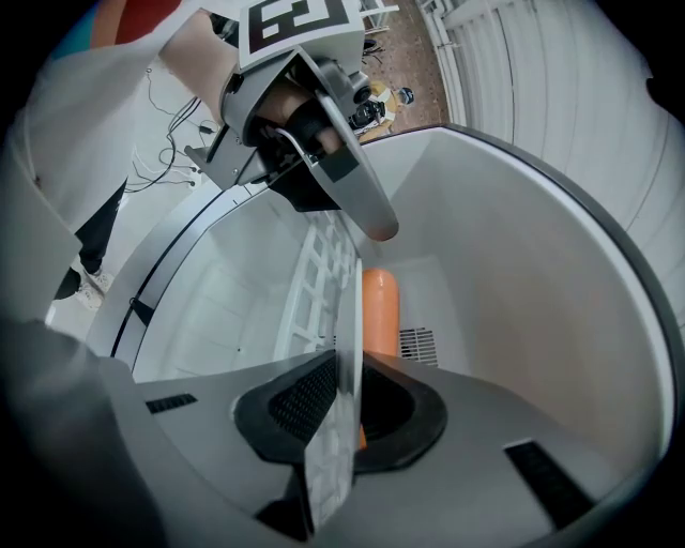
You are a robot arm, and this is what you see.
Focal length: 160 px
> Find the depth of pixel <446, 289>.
9.0 in.
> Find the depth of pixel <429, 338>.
8.2 in.
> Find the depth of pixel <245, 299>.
12.6 in.
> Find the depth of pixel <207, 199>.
12.2 in.
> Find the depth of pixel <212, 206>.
12.6 in.
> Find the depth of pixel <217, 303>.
10.2 in.
